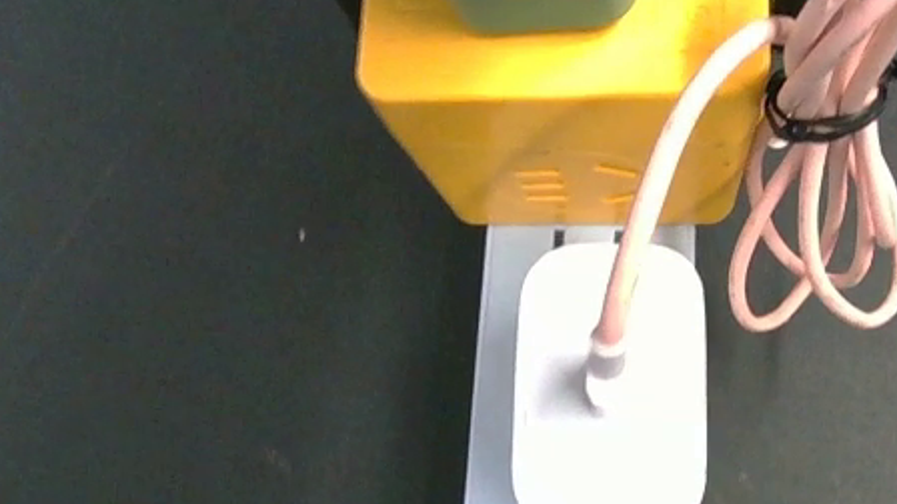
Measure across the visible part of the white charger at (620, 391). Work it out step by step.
True span ≈ 2.7 cm
Edges: (515, 391), (705, 391)
Span in pixels = 705 - 515 = 190 px
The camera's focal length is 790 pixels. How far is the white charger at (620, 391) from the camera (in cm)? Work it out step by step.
Distance = focal length · true span / span in pixels = 790 · 2.7 / 190 = 11.2 cm
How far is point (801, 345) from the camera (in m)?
0.185
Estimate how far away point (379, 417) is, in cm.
18.8
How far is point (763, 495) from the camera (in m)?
0.176
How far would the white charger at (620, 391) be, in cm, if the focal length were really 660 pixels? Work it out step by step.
Distance = focal length · true span / span in pixels = 660 · 2.7 / 190 = 9.4 cm
